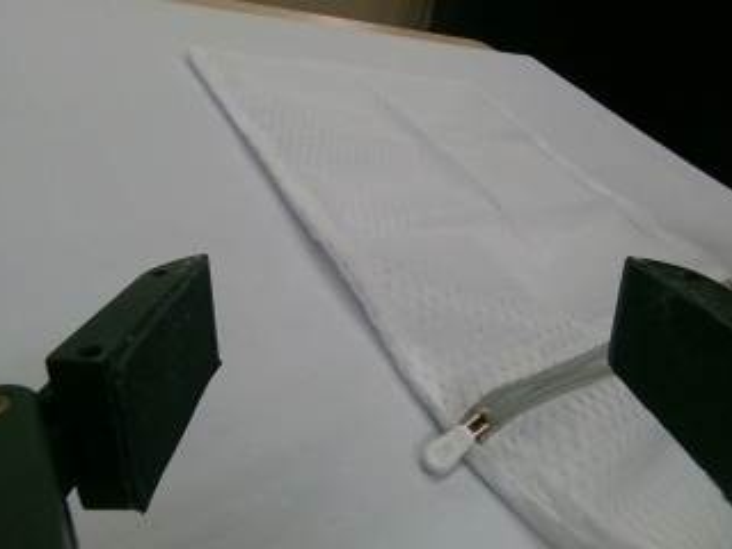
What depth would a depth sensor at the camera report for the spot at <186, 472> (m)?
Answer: 0.150 m
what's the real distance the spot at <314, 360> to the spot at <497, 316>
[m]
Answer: 0.100 m
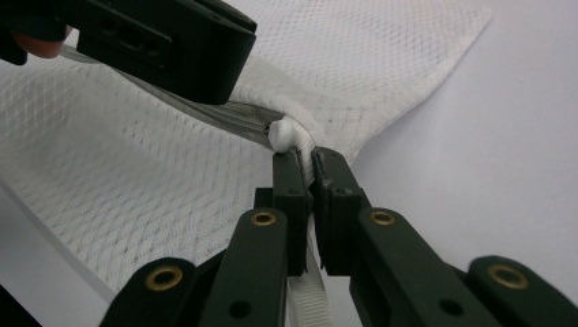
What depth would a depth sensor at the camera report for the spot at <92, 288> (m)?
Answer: 0.133 m
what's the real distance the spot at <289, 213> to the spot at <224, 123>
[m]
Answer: 0.072 m
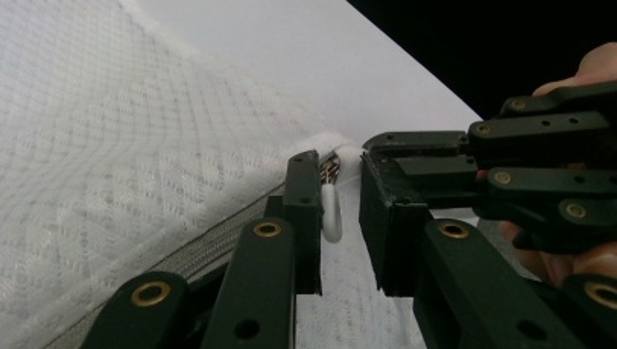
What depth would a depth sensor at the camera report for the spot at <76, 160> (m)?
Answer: 0.133 m
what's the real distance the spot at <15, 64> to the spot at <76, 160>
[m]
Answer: 0.066 m
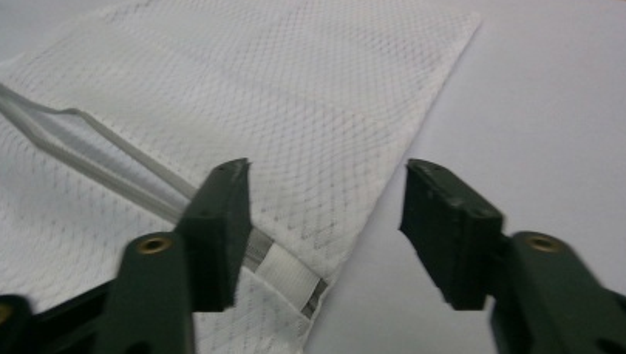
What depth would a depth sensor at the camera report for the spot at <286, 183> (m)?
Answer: 0.172 m
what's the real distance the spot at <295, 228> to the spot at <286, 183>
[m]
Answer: 0.027 m
